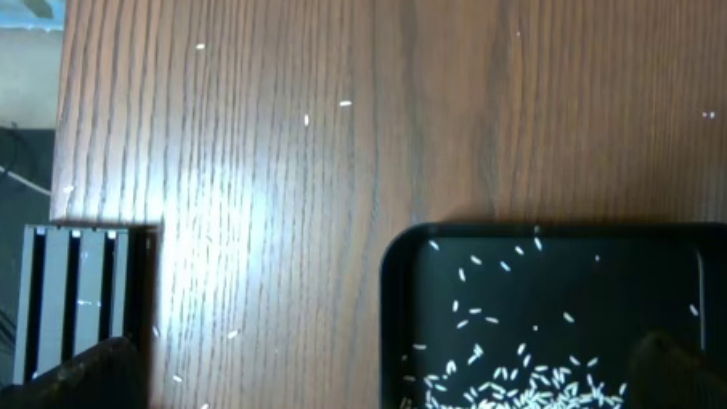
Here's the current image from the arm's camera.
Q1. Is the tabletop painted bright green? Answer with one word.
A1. No

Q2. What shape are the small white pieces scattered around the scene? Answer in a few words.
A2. Thin, elongated grains

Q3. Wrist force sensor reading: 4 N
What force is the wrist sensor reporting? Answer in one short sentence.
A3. The wrist force sensor reports 4 N.

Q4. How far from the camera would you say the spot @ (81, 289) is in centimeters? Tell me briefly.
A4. Approximately 29.2cm.

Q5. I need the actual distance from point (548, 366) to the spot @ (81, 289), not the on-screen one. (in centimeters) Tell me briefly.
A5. That's roughly 25.9cm.

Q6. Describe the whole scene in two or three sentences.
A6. A brown wood-grain table is seen from above, with a bright patch of glare on its surface. A black tray at the lower right holds many small white grains that look like rice, and a few more are scattered on the table. At the lower left is a ridged grey and black object, and dark shapes intrude at the bottom edge.

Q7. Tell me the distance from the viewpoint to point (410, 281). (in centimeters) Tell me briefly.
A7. 29.1cm, roughly.

